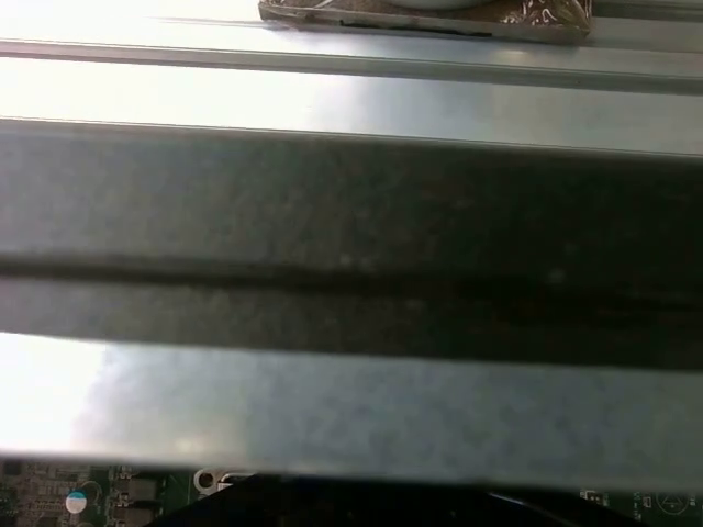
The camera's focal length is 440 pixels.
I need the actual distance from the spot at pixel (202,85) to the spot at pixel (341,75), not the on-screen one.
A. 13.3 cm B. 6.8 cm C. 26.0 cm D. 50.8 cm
B
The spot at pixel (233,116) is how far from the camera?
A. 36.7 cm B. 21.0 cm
B
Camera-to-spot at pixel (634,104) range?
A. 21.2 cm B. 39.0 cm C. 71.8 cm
A
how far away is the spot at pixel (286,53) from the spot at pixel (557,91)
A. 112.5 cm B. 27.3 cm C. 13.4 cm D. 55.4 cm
C
